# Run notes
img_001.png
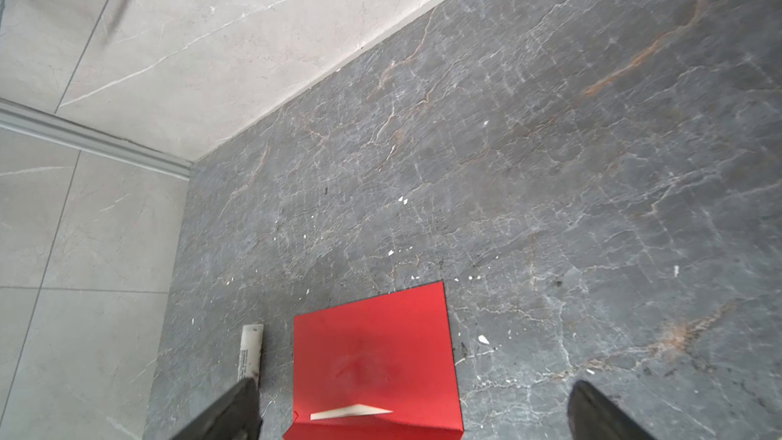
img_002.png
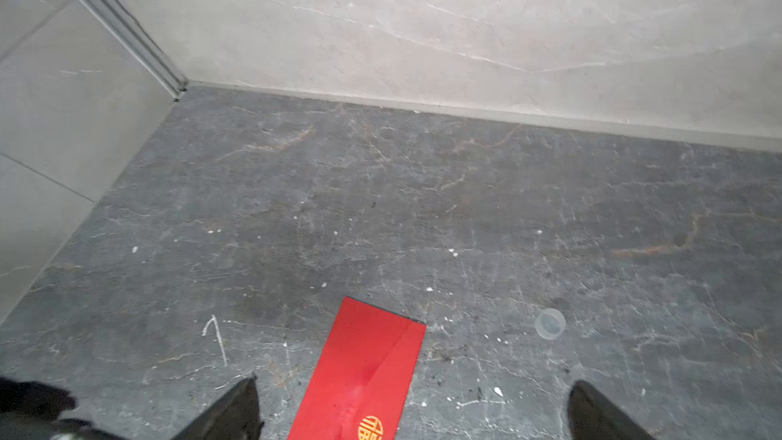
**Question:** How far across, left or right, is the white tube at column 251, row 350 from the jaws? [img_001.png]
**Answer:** 0.208 m left

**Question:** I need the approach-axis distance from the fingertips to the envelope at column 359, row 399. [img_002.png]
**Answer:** roughly 0.155 m

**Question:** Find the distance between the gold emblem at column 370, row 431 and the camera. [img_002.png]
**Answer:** roughly 0.321 m

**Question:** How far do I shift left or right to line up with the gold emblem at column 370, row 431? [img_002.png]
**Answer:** 0.042 m left

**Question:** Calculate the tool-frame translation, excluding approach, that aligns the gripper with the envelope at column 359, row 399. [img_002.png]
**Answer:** 0.055 m left / 0.230 m down

